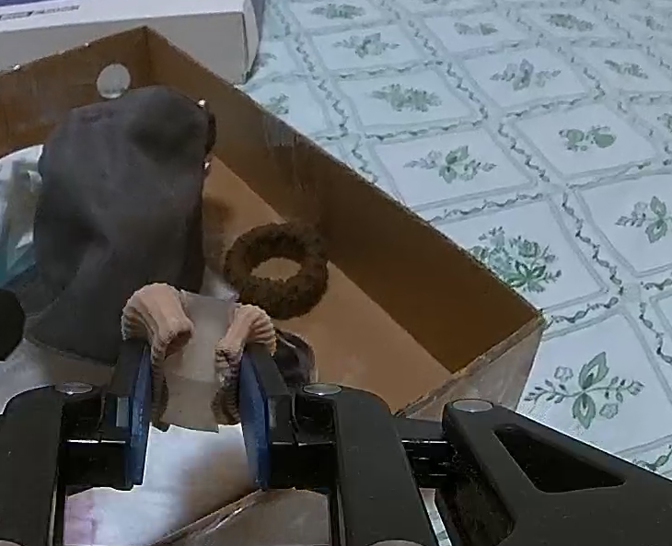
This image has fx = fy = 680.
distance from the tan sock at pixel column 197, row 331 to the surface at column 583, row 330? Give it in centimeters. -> 22.9
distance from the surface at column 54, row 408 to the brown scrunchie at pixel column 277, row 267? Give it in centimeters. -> 25.8
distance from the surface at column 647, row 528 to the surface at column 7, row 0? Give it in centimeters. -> 58.6
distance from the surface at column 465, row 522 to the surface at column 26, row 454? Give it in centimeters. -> 5.4
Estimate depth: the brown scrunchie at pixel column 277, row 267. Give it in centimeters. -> 34.2
